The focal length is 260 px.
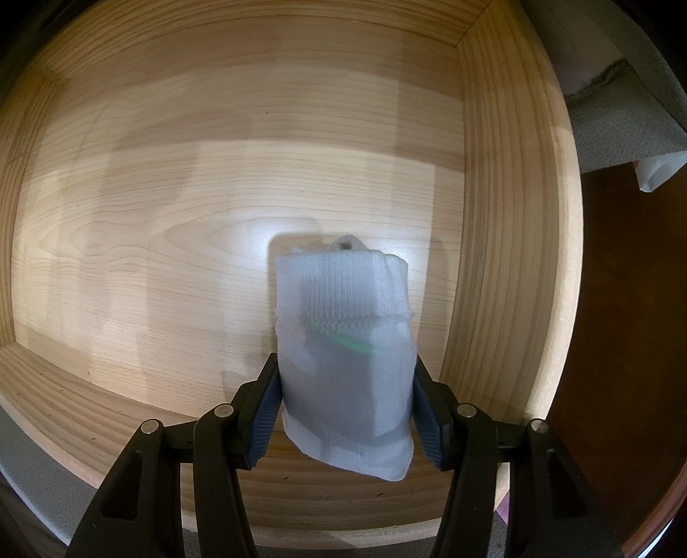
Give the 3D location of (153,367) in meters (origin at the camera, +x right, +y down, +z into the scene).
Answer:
(-0.107, 0.042, 0.117)

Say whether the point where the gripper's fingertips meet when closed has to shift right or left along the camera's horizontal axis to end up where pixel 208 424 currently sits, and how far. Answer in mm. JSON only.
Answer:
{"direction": "left", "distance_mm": 40}

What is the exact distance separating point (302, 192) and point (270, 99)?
0.056m

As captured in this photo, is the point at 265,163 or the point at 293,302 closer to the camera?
the point at 293,302

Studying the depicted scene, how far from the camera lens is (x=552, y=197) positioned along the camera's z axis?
0.067 m

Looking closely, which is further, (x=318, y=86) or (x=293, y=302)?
(x=318, y=86)

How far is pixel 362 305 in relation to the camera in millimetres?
77

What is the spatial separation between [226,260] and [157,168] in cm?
6.7

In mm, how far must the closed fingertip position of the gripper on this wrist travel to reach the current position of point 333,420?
51

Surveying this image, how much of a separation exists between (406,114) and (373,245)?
0.074 meters

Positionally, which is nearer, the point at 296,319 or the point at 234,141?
the point at 296,319

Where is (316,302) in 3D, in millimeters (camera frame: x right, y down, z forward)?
(-8, 3, 78)

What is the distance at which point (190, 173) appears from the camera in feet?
0.345

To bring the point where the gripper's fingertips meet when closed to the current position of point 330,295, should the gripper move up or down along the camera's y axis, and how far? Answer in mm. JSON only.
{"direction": "up", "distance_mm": 36}

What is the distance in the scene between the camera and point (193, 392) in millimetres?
122

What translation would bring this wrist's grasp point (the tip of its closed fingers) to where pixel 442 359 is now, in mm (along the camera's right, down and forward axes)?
(54, 1, 8)

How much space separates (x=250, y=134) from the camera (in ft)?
0.349

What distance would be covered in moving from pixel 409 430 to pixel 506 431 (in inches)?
1.36

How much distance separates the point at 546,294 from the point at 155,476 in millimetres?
127

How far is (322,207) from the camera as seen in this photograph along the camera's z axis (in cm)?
11.6

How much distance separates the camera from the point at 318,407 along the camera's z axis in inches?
3.15

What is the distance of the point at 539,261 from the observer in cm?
7.6

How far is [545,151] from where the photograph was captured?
67 millimetres

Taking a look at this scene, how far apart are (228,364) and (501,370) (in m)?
0.127

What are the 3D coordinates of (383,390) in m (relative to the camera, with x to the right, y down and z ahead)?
(0.012, 0.030, 0.077)
